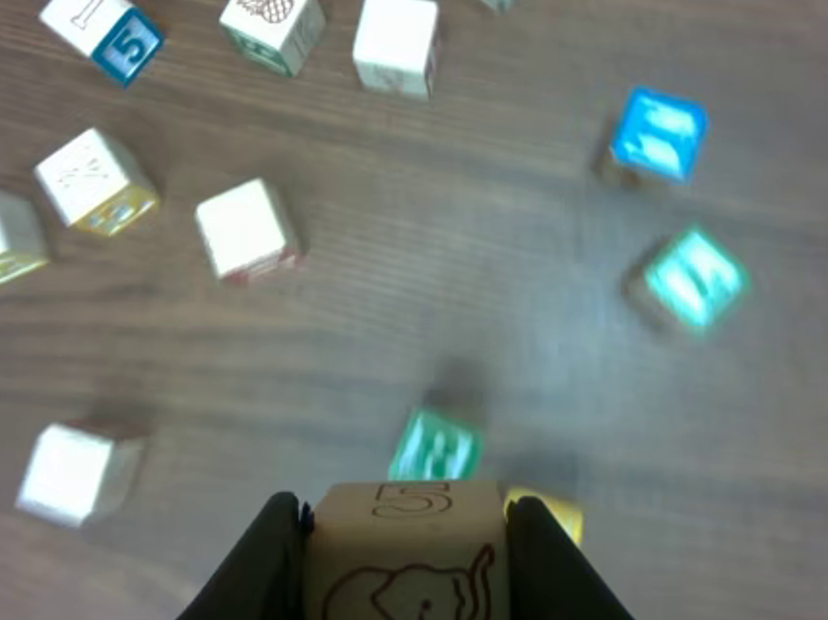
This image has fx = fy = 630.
Prompt: If the blue cube located at (664,124) and the green-bordered cube located at (441,444) were packed in a box in reverse order from how the photo shows them, which side would the blue cube located at (664,124) be on, right or left?
Response: left

Prompt: Rotating the picture 90 degrees counterclockwise, which would sit farther right, the blue cube located at (664,124) or the blue-lettered cube located at (92,14)?
Response: the blue cube

Prompt: Pushing the green-bordered cube located at (441,444) over toward the blue cube located at (664,124): left or right, camera view?
Response: right

Prompt: If this photo were placed immediately to the left of another photo, would the blue-lettered cube located at (92,14) be closer to the join than to this photo's outer edge?
Response: no

Prompt: Once the picture is rotated 180 degrees, which would have the smaller top-origin y pixel value, the blue-lettered cube located at (92,14) or the green-bordered cube located at (441,444)?
Response: the green-bordered cube

